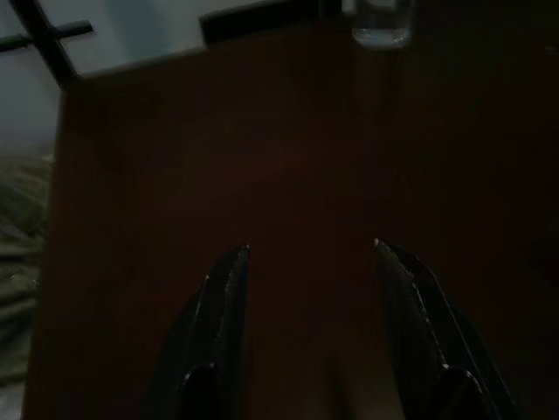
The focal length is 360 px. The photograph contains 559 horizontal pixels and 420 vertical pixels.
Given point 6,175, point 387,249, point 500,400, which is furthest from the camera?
point 6,175

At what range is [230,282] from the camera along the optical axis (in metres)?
0.081

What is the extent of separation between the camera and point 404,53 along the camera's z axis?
0.421 metres

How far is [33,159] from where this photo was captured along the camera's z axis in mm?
857

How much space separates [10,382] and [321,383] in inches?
23.03

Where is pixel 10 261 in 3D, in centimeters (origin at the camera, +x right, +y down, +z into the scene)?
(-50.2, 9.6, 65.0)

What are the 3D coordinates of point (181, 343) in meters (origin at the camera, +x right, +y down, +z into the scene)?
(-0.020, 0.027, 0.071)

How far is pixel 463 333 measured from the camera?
72mm

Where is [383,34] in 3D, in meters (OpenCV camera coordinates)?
(0.121, -0.213, 0.434)

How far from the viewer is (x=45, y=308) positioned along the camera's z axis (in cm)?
23.7

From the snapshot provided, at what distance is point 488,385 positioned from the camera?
0.212 feet

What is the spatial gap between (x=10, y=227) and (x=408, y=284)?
34.35 inches

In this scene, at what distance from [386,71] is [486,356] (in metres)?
0.382

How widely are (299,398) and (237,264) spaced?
0.121 m

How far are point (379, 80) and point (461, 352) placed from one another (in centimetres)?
36.4

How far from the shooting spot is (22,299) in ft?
1.941

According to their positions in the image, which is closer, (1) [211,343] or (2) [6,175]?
(1) [211,343]

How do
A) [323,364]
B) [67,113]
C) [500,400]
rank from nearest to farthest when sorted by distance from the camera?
[500,400] < [323,364] < [67,113]

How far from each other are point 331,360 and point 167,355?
5.25 inches

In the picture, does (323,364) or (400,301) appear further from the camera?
(323,364)

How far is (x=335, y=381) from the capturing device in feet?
0.589

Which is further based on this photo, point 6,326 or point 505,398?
point 6,326

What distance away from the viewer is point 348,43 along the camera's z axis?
0.450 meters
